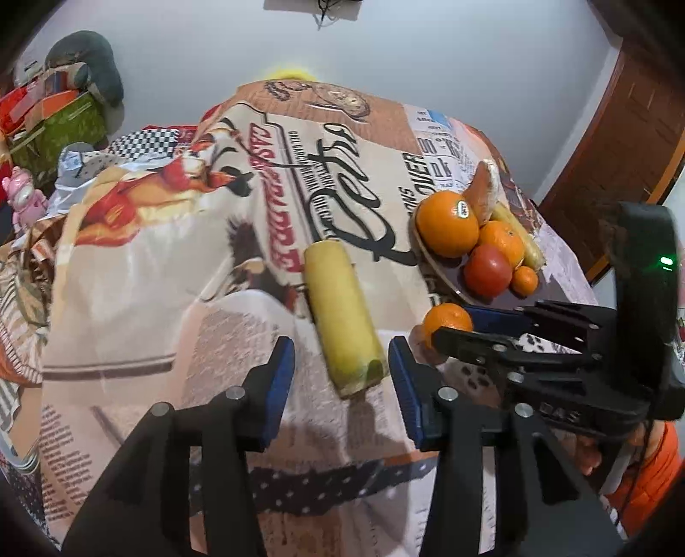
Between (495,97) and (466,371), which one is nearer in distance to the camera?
(466,371)

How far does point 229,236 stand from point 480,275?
218 millimetres

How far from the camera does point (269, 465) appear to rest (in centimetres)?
10.6

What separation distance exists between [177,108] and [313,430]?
1425mm

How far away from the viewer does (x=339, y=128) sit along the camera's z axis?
0.363 meters

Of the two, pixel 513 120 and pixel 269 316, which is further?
pixel 513 120

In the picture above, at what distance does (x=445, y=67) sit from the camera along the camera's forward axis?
95.9cm

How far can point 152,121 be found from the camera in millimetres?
892

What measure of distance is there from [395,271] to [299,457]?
0.169 metres

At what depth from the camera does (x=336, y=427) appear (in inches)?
5.46

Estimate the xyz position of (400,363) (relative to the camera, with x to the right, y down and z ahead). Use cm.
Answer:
(2.2, 3.4, 9.7)

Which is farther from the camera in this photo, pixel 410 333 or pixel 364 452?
pixel 410 333

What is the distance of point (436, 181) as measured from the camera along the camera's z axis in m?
0.380

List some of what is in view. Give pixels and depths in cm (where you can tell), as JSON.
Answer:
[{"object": "wooden door", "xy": [612, 142]}, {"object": "dark plate", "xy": [445, 277], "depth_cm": 21.5}, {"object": "small mandarin", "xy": [445, 322], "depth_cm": 16.6}, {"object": "cloth-covered table", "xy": [171, 279], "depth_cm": 16.5}]

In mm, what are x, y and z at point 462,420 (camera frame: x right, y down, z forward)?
(35, 42, 63)

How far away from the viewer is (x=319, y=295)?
17.6 cm

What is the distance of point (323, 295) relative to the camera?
174mm

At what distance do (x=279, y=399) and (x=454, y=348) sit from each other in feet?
0.359
